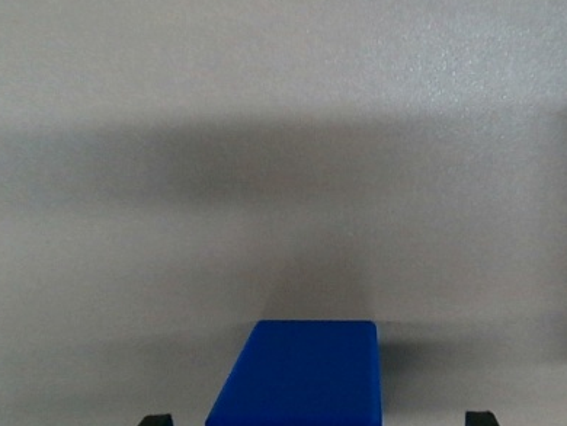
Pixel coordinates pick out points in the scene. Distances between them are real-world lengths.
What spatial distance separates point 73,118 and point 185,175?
44 mm

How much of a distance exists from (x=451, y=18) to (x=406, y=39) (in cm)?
1.7

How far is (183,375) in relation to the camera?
0.220 m

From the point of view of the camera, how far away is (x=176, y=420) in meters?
0.223

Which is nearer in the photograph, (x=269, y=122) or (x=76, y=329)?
(x=269, y=122)

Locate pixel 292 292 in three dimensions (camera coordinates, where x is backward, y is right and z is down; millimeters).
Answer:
(-209, 4, 30)

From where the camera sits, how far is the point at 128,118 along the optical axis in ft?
0.679

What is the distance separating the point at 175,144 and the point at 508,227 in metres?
0.123

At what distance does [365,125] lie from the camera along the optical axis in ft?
0.641

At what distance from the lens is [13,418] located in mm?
232

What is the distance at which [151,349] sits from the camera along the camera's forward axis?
22.0cm

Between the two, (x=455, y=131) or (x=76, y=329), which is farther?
(x=76, y=329)

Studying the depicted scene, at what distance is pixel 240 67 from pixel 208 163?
35 millimetres

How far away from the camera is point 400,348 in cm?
20.6

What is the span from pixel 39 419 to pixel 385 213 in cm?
15.7

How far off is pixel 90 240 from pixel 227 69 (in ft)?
0.264

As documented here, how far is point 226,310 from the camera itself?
0.700 feet

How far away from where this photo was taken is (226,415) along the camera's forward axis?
146 millimetres

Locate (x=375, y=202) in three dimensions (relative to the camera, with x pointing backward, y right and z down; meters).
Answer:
(-0.199, 0.033, -0.004)

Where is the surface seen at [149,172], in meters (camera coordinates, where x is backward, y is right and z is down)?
(-0.209, -0.047, -0.014)
